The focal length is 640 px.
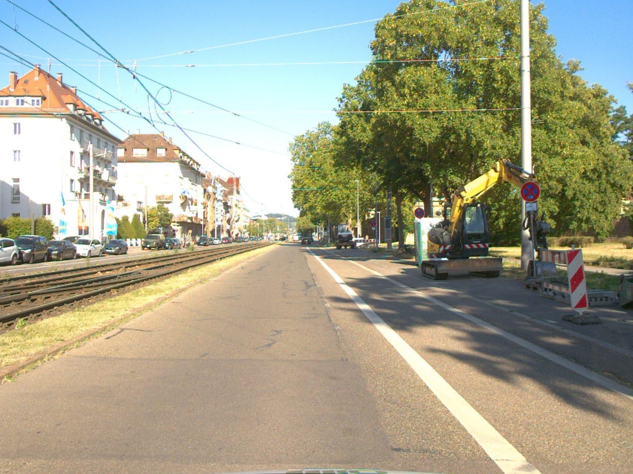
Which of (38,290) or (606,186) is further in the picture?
(606,186)

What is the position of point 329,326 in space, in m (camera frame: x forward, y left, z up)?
(11.11, -0.22, -1.49)

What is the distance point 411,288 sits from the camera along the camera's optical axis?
20308mm

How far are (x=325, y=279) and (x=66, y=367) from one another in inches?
635

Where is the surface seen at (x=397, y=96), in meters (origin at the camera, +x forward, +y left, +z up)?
(30.78, -3.88, 6.45)

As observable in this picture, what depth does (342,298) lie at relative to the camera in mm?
16193

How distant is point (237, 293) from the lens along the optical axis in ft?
57.1

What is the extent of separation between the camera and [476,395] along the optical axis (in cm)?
668

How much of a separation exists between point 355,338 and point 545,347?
287cm

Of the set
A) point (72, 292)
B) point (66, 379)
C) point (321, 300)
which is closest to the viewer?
point (66, 379)

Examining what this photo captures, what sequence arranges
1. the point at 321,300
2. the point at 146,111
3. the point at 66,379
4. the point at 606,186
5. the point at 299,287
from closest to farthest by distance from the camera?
the point at 66,379 < the point at 321,300 < the point at 299,287 < the point at 146,111 < the point at 606,186

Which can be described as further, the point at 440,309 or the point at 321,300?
the point at 321,300

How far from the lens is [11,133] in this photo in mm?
78092

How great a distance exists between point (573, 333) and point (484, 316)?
2.75 metres

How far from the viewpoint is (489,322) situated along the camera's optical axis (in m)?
12.4

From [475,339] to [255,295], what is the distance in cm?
777

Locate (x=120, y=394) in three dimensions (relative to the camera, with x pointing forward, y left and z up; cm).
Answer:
(620, 191, -146)

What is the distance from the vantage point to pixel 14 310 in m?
13.8

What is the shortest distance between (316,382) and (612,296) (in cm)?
931

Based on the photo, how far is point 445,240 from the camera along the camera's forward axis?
23.4 m

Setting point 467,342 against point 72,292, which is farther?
point 72,292

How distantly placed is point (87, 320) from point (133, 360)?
3.18 m

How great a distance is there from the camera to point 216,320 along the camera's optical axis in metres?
11.8
